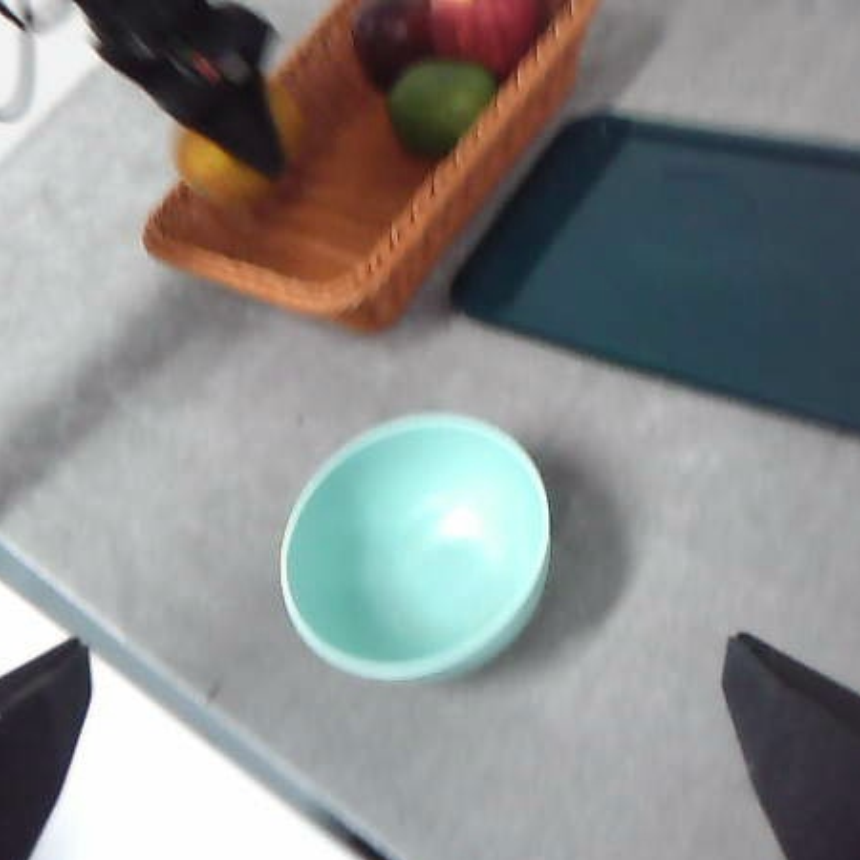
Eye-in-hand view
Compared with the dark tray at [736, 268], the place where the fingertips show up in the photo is lower.
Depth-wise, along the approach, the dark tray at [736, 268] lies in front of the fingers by 33.4 cm.
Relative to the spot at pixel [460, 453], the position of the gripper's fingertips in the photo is lower.
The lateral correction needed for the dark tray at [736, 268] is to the right.
